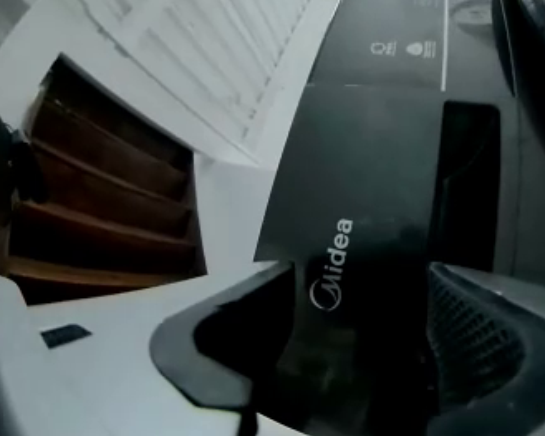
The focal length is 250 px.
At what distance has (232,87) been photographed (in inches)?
96.16

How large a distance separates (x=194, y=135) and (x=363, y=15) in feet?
6.733

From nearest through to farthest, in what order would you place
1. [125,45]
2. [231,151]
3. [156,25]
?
1. [125,45]
2. [156,25]
3. [231,151]

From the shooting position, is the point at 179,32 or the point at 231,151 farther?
the point at 231,151

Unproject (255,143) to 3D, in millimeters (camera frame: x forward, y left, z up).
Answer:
(2795, 208, 815)

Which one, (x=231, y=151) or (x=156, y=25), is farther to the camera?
(x=231, y=151)

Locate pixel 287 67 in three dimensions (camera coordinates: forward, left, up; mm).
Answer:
(2928, -105, 1942)

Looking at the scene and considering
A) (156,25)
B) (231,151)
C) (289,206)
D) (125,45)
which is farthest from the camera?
(231,151)

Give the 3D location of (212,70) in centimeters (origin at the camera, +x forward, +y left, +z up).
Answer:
(215.7, 63.6, 132.6)

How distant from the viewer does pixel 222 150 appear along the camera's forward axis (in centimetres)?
231.1

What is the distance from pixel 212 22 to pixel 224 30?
0.169 m

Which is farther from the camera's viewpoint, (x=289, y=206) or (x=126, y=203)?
(x=126, y=203)

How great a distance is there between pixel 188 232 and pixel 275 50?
241.6 cm

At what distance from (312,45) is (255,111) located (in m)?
1.732

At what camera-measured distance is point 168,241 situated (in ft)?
5.711

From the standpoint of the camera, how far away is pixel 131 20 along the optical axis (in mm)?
1319

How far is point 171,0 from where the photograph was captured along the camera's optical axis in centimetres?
136.6

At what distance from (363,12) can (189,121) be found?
2010 mm

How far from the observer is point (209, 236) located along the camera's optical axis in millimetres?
2019

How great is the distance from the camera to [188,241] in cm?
195.4

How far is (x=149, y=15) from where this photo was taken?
132.3 cm

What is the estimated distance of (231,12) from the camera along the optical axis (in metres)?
2.005

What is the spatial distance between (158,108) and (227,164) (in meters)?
0.735
